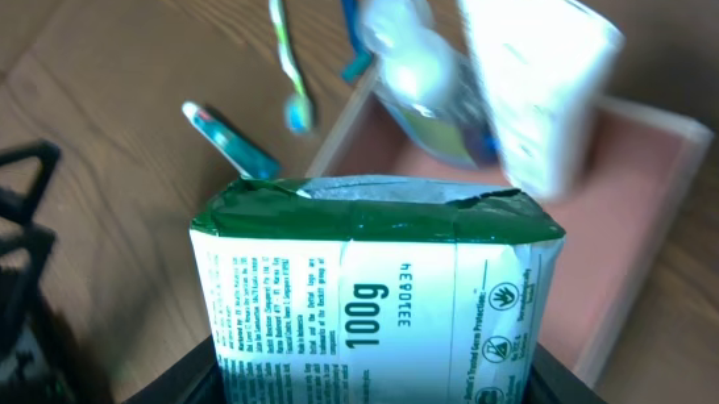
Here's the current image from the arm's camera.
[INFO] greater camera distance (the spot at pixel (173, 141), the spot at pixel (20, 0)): The spot at pixel (20, 0).
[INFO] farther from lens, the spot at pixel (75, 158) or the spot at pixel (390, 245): The spot at pixel (75, 158).
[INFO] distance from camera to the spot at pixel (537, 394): 64 mm.
